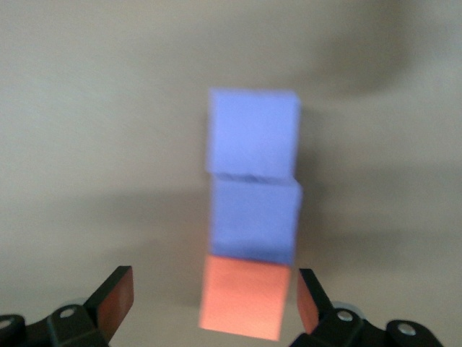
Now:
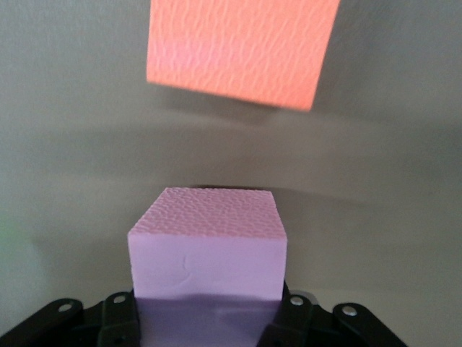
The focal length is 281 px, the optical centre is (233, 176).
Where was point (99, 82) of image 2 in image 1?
[162, 294]
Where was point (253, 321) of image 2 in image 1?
out of view
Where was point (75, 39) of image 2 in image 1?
[150, 273]
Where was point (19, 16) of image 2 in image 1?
[119, 263]
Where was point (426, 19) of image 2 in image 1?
[336, 261]
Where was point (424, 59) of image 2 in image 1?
[339, 278]
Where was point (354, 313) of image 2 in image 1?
on the gripper
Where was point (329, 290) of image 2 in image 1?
out of view
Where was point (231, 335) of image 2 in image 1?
out of view
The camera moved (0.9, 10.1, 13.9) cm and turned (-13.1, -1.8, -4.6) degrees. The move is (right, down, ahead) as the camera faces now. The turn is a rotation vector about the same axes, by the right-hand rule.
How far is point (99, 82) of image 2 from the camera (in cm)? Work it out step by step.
Match in image 1: (162, 294)
Lens distortion: small
With the camera's turn undone = (162, 294) rotated by (13.1, 1.8, 4.6) degrees = (169, 218)
Disparity in y = 218 − 82 = 136 px
Pixels from centre = 218 − 176 = 42 px
Depth = (focal length × move down − pixels from centre × move ahead) / disparity = (281 × 10.1 − 42 × 13.9) / 136 = (2838.1 − 583.8) / 136 = 2254.3 / 136 = 16.6 cm
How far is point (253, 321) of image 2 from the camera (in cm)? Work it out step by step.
Match in image 1: out of view, so can't triangulate
Depth ≈ 11.1 cm
